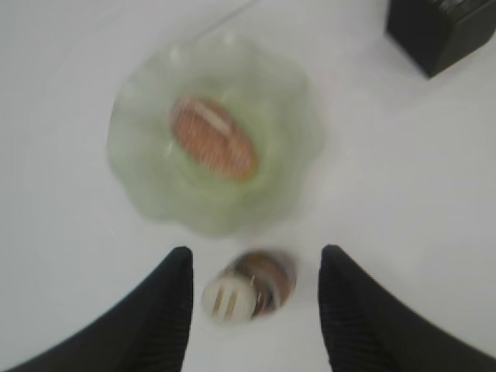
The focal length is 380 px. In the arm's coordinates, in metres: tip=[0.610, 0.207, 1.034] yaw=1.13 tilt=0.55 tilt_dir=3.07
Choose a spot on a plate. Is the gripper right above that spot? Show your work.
Plate: pixel (148, 194)
Where the gripper would land: (309, 244)
Offset right in the image ≈ -0.160 m
Offset up in the image ≈ 0.047 m
Image right, in the arm's axes = (cos(yaw), sin(yaw)) = (cos(1.13), sin(1.13)) = (0.427, 0.904)
Image up, in the arm's axes = (-sin(yaw), cos(yaw)) = (-0.904, 0.427)
Move = offset right × image right + offset up × image up = -0.160 × (0.427, 0.904) + 0.047 × (-0.904, 0.427) = (-0.111, -0.125) m
Target = tip + move = (0.610, 0.207) + (-0.111, -0.125) = (0.499, 0.082) m
Distance to move = √((-0.111)² + (-0.125)²) = 0.167 m
Lined up (within 0.02 m)? 0.167 ≥ 0.02, so no
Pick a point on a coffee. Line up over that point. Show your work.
Coffee: pixel (249, 294)
Where the gripper would land: (309, 244)
Offset right in the image ≈ -0.026 m
Offset up in the image ≈ -0.025 m
Image right, in the arm's axes = (cos(yaw), sin(yaw)) = (cos(1.13), sin(1.13)) = (0.427, 0.904)
Image up, in the arm's axes = (-sin(yaw), cos(yaw)) = (-0.904, 0.427)
Move = offset right × image right + offset up × image up = -0.026 × (0.427, 0.904) + (-0.025) × (-0.904, 0.427) = (0.011, -0.034) m
Target = tip + move = (0.610, 0.207) + (0.011, -0.034) = (0.621, 0.173) m
Distance to move = √(0.011² + (-0.034)²) = 0.036 m
Lined up to begin with (within 0.02 m)? 0.036 ≥ 0.02, so no
